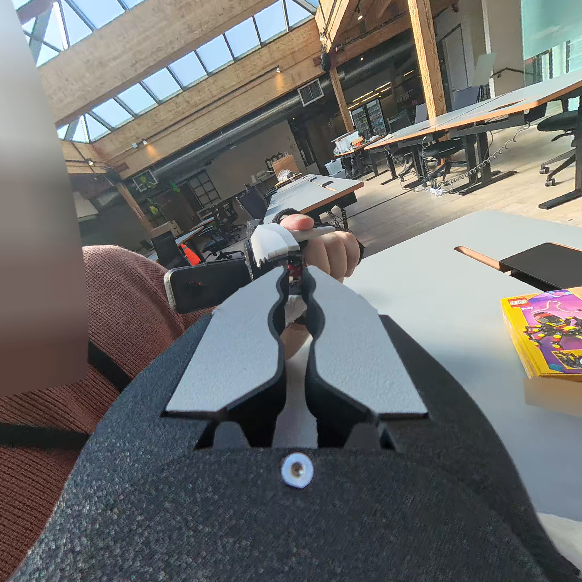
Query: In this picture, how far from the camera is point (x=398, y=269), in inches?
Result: 25.1 inches
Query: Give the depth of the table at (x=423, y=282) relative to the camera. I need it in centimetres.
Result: 55.0 centimetres
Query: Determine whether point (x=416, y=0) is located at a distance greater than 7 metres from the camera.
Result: no
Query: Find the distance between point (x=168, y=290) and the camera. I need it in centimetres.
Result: 24.5 centimetres
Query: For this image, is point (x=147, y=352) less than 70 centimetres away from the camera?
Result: yes
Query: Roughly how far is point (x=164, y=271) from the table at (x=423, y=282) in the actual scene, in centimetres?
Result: 50.2 centimetres
